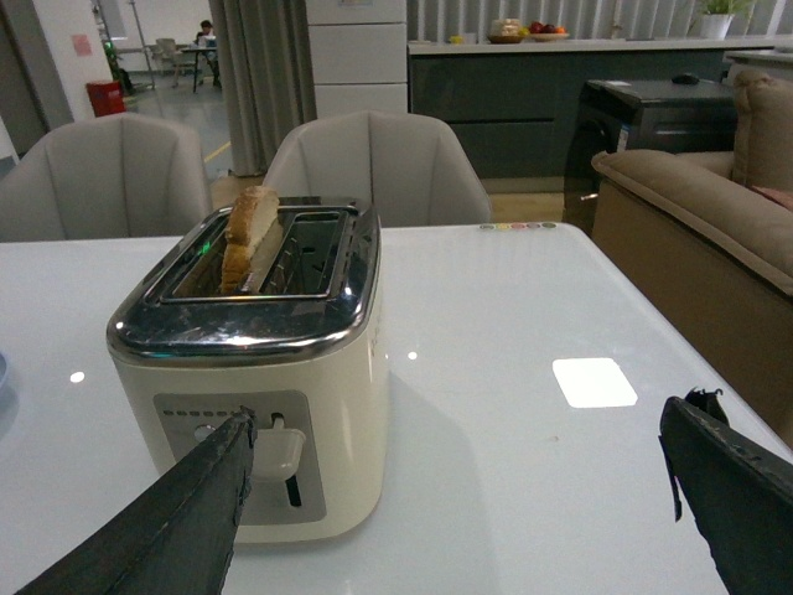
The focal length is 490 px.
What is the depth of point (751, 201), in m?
1.182
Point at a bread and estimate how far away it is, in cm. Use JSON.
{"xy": [248, 232], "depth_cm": 33.4}
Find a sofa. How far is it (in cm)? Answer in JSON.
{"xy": [694, 222], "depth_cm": 126.4}
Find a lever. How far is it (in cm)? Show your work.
Location: (280, 448)
Endpoints: (270, 482), (283, 427)
Size in pixels = sqrt((283 - 270)^2 + (482 - 427)^2) = 57 px
Physical size ≈ 3.0 cm
Distance from the camera = focal length * physical size / size in pixels = 490 * 3.0 / 57 = 25.8 cm
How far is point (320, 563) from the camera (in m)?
0.350
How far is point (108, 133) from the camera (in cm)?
103.2
